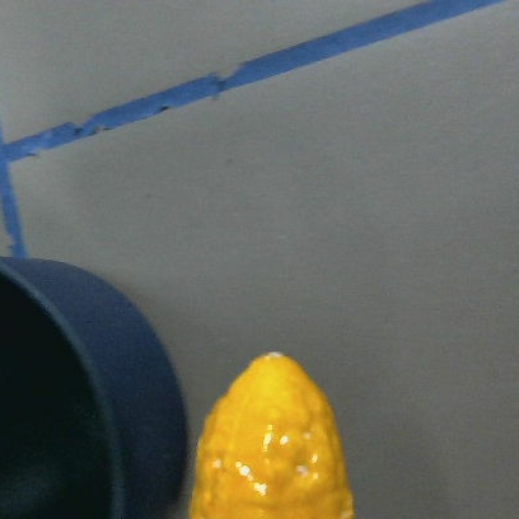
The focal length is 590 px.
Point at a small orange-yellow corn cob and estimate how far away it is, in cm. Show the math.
Location: (274, 491)
Opposite edges: (193, 481), (347, 481)
Span in pixels = 347 - 193 = 154 px
Actual span ≈ 3.4 cm
Depth = focal length · actual span / span in pixels = 590 · 3.4 / 154 = 13.0 cm
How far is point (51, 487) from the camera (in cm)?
31.4
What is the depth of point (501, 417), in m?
0.25
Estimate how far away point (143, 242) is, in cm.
29.4
